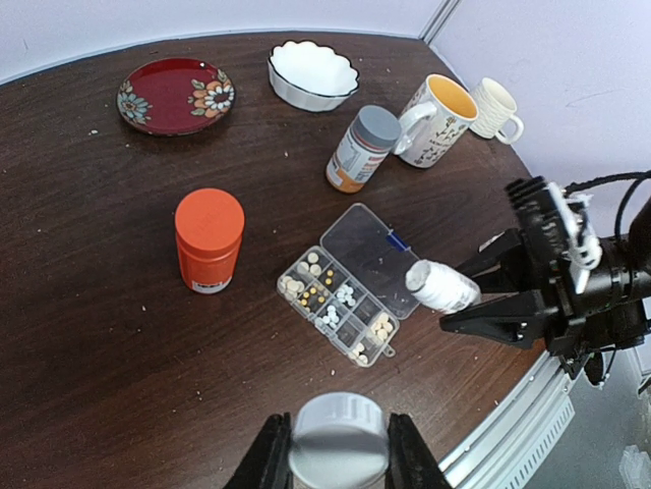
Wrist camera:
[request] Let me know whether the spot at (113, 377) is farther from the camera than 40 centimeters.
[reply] Nope
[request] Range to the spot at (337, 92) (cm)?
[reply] The camera is 48.5 centimeters from the spot at (337, 92).
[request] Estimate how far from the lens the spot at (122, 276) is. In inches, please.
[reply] Roughly 11.4 inches.
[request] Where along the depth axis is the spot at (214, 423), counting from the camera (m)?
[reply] Maybe 0.270 meters.
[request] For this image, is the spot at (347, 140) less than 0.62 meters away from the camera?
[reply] Yep
